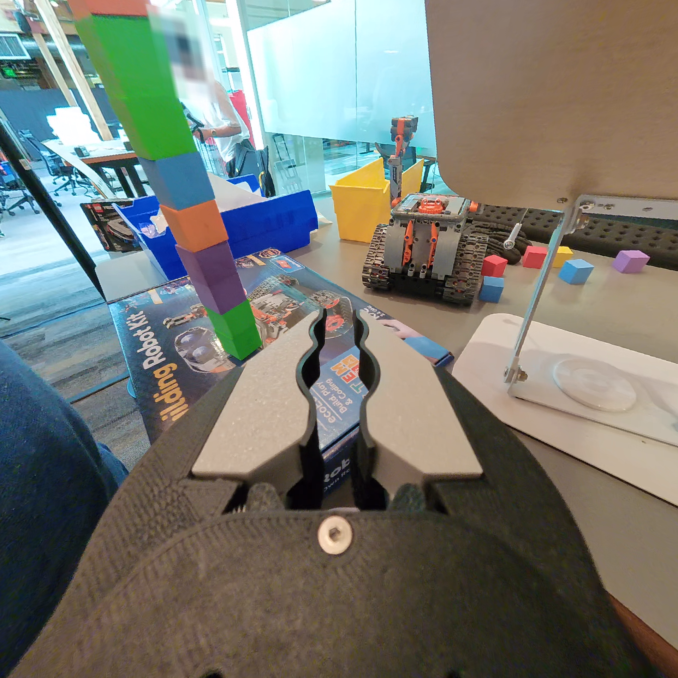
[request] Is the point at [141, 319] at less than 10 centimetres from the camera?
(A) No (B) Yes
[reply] (A) No
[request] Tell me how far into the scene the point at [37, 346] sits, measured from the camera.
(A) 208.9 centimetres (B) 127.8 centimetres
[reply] (A) 208.9 centimetres
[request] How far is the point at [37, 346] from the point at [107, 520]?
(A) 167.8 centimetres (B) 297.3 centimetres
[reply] (B) 297.3 centimetres
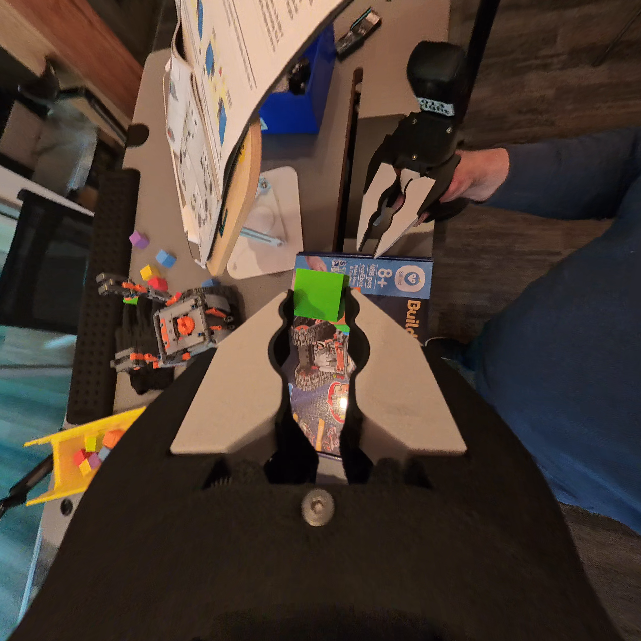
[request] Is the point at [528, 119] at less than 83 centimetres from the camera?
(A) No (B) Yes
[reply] (A) No
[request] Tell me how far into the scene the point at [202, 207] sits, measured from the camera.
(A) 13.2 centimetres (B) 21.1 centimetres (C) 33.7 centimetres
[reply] (C) 33.7 centimetres
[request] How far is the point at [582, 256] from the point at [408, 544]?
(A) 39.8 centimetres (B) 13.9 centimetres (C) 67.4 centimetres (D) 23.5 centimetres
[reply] (A) 39.8 centimetres
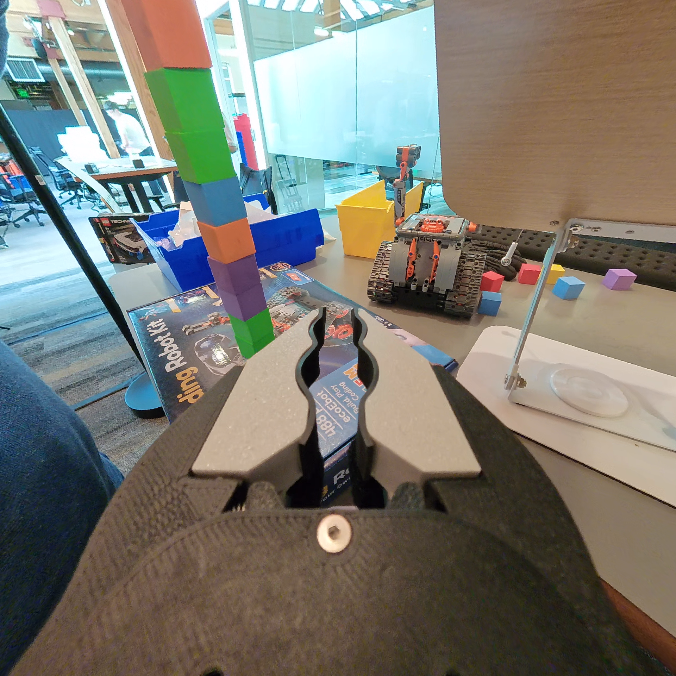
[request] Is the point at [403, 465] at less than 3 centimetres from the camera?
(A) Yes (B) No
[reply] (B) No
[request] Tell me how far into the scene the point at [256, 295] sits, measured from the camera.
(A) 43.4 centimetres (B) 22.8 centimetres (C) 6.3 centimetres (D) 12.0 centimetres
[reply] (B) 22.8 centimetres
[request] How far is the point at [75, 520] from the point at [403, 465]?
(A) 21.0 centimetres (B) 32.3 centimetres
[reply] (B) 32.3 centimetres
